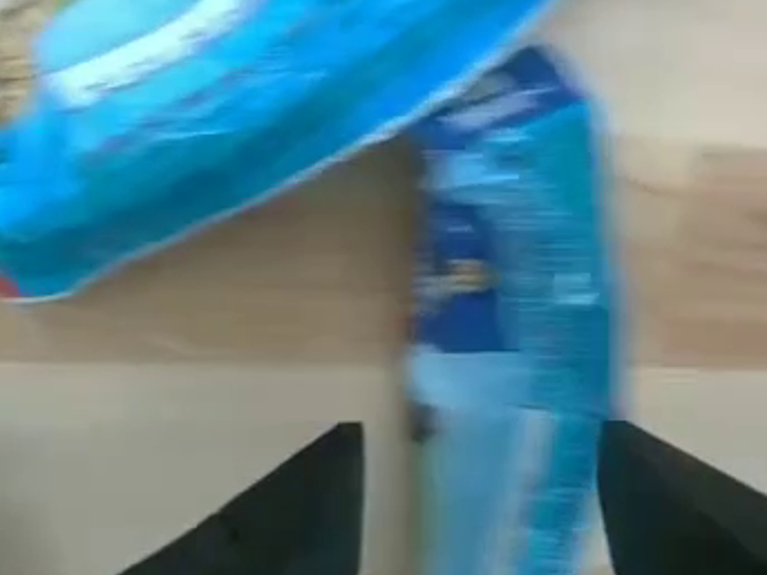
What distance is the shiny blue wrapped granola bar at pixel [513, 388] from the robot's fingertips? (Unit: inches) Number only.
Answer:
0.4
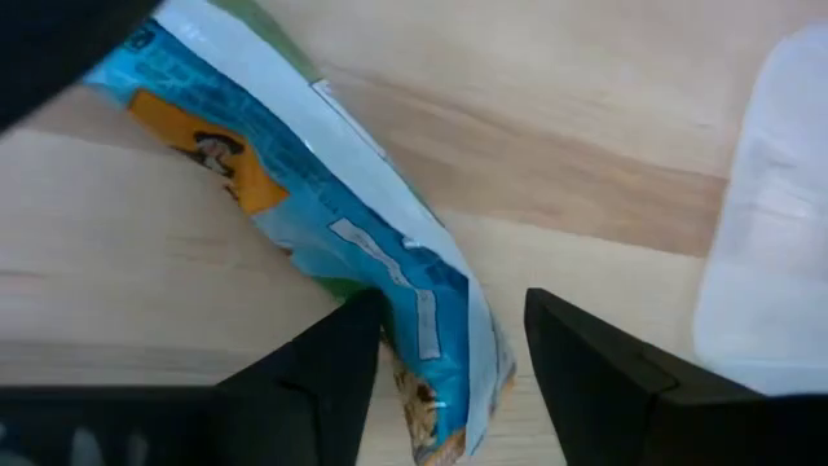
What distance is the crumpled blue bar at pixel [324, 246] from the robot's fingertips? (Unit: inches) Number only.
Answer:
1.5
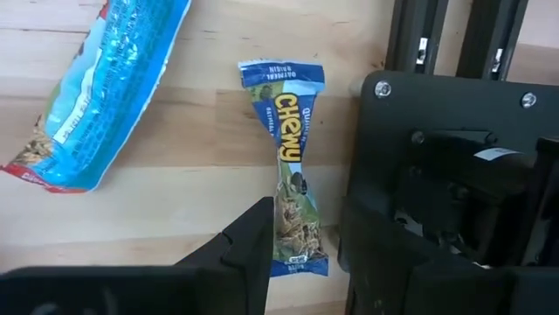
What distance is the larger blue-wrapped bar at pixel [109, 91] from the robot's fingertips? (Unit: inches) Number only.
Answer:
3.9
